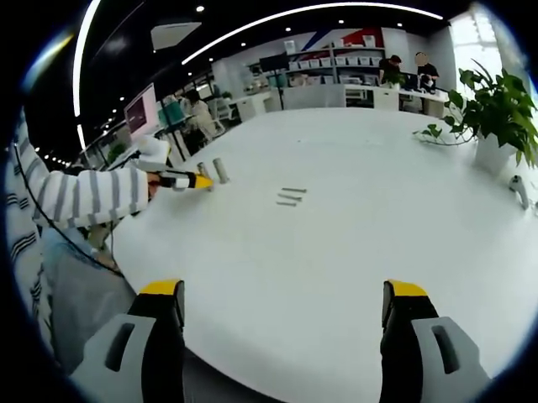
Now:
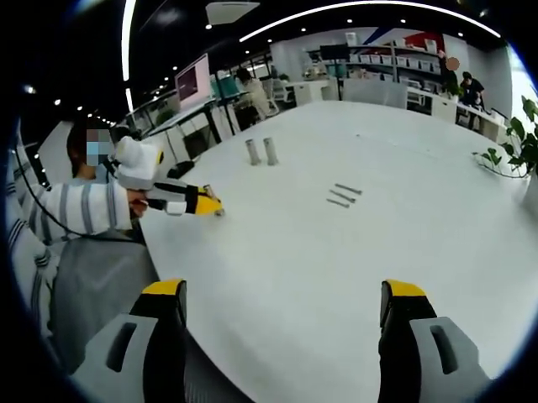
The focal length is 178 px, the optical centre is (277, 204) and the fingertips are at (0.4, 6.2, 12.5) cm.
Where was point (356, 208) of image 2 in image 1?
[302, 206]
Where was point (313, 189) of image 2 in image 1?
[262, 197]
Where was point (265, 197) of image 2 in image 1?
[221, 213]
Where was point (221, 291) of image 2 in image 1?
[199, 307]
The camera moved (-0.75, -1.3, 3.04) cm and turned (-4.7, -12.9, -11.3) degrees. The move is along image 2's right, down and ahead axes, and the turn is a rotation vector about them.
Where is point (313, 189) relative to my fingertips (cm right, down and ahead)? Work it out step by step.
In image 1: (262, 197)
Lens distortion: small
With the camera's turn undone = (262, 197) rotated by (4.7, 12.9, 11.3) degrees = (305, 183)
Shift in x = 305 - 313 = -8 px, too small to triangulate
Depth by eye ≈ 31.5 cm
Right of the camera ≈ 6.3 cm
Down from the camera ≈ -2.8 cm
From the fingertips = (right, down, depth) - fingertips = (6.3, -2.8, 31.5) - (0.4, 6.2, 12.5) = (5.9, -9.0, 19.0) cm
Between the fingers? no
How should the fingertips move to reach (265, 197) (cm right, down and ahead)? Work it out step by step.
In image 1: (221, 213)
Lens distortion: small
With the camera's turn undone = (221, 213) rotated by (4.7, 12.9, 11.3) degrees = (263, 192)
Shift in y = 192 - 197 = -5 px, too small to triangulate
Depth by eye ≈ 32.6 cm
Right of the camera = (x - centre x) · depth / focal length = (265 - 277) · 32.6 / 178 = -2.2 cm
Down from the camera = (y - centre y) · depth / focal length = (197 - 204) · 32.6 / 178 = -1.3 cm
From the fingertips = (right, down, depth) - fingertips = (-2.2, -1.3, 32.6) - (0.4, 6.2, 12.5) = (-2.6, -7.5, 20.1) cm
Between the fingers? no
